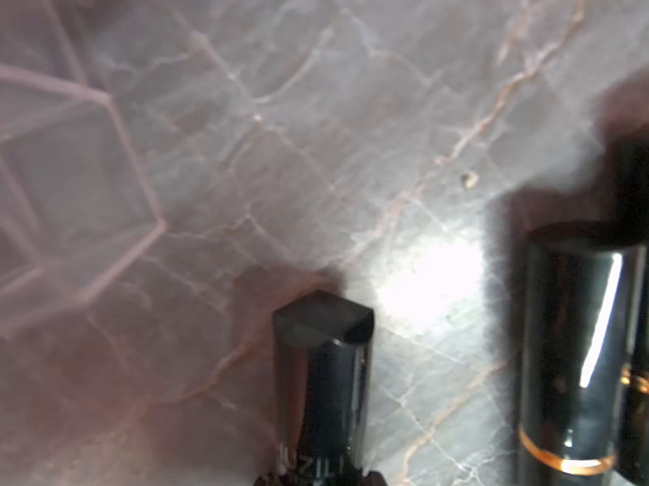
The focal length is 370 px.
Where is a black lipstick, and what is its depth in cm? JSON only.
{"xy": [321, 328], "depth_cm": 7.1}
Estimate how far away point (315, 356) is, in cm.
6.9
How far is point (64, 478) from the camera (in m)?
0.093
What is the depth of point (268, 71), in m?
0.068
